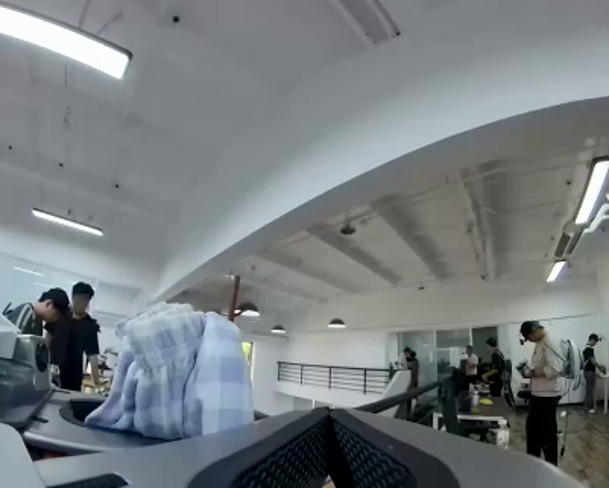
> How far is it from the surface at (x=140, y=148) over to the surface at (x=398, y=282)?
Roughly 6.69m.
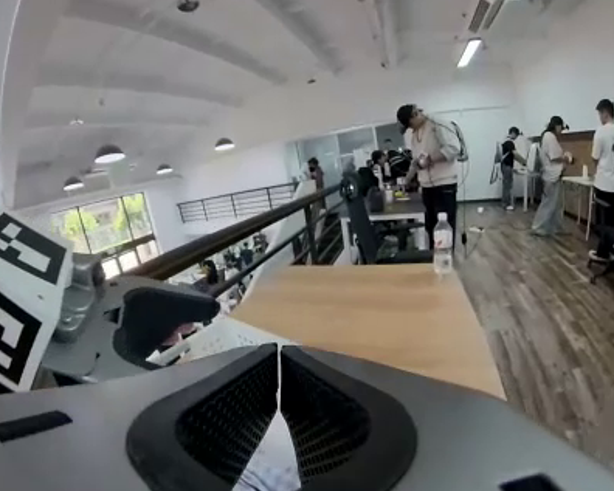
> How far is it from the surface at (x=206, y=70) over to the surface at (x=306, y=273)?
Roughly 4.95m.
